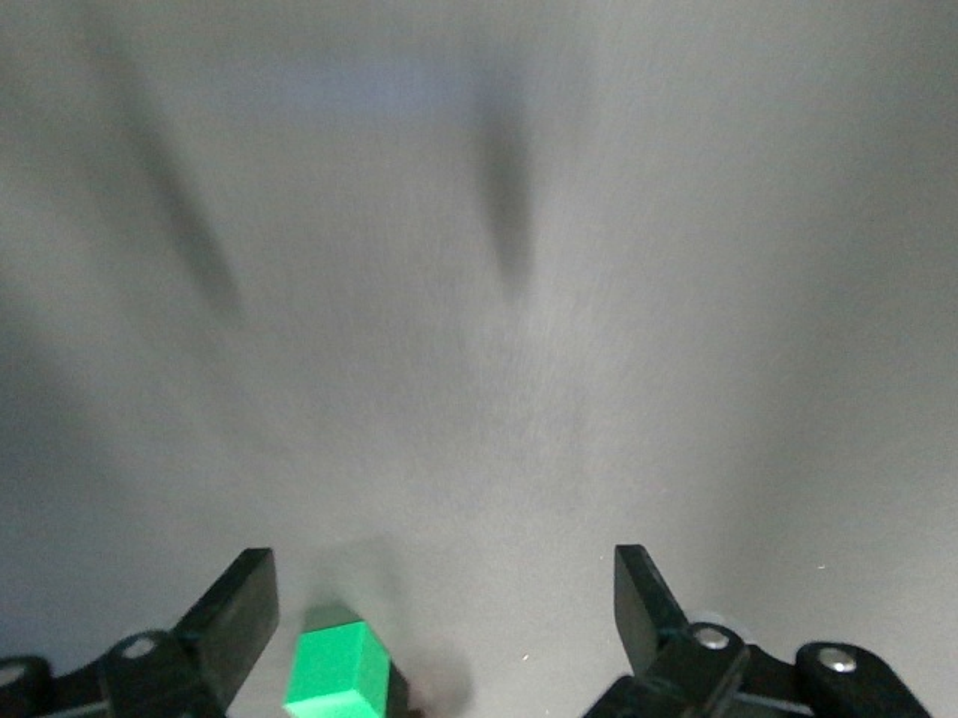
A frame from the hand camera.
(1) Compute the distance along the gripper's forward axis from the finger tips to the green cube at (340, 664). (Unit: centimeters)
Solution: approx. 9.0 centimeters
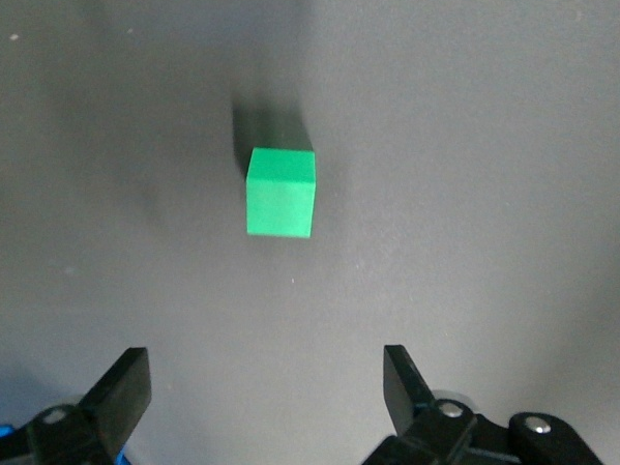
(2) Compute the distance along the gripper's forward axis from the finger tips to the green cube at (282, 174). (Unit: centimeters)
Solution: approx. 4.8 centimeters
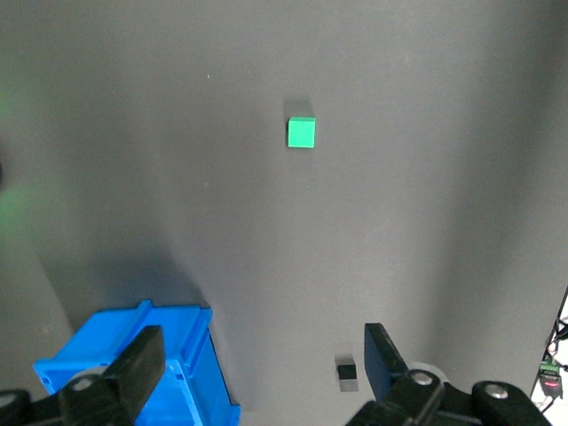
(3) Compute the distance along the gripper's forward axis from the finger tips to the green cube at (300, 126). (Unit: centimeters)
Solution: approx. 31.1 centimeters
